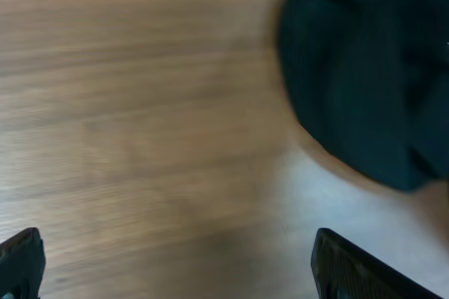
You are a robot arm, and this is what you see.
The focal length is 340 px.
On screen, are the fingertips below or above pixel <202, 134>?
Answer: below
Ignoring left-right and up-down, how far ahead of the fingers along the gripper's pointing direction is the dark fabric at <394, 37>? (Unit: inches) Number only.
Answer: 9.6
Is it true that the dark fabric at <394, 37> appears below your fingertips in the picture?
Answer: no
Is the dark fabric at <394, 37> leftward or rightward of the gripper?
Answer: right
